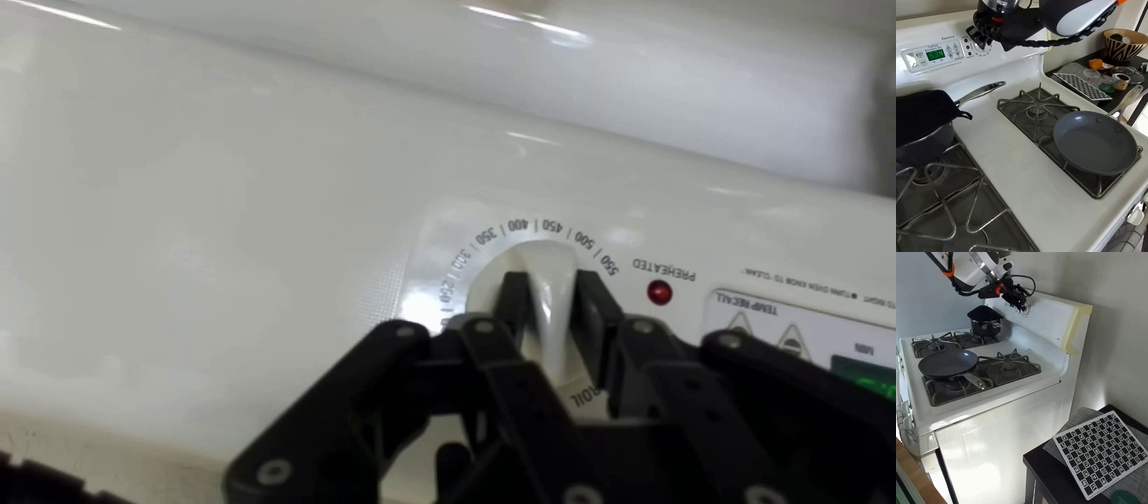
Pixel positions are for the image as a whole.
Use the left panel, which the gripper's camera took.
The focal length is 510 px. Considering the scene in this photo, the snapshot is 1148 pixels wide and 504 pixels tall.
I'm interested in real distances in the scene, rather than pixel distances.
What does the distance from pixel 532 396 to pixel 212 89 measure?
175 mm

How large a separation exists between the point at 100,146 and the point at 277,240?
0.250 ft

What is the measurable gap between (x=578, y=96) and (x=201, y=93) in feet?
0.65

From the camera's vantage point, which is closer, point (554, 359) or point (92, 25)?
point (554, 359)

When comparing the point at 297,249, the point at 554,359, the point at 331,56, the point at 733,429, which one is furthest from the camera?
the point at 331,56

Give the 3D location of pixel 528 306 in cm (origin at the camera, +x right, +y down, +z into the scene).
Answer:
(2.5, 1.8, 17.2)

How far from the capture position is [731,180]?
0.665 feet

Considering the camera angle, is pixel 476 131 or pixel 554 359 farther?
pixel 476 131

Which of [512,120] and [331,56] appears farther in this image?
[331,56]

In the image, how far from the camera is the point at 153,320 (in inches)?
7.10

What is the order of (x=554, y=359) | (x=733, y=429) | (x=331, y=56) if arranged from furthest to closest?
(x=331, y=56)
(x=554, y=359)
(x=733, y=429)

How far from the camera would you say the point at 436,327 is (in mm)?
184

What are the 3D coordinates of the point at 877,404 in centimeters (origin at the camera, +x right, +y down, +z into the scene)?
(8.2, 2.9, 9.9)

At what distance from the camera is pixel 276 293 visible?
184 millimetres

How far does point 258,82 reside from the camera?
0.20 m

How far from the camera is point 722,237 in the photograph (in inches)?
7.78

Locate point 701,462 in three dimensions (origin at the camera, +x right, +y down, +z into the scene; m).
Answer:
(0.038, 0.031, 0.077)

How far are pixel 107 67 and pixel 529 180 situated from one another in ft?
0.55

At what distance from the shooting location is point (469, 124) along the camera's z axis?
201 mm

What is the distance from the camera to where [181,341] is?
179 millimetres

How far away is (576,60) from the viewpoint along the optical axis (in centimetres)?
30.0

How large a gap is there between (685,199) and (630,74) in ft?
0.43

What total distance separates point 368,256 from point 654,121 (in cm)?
20.0
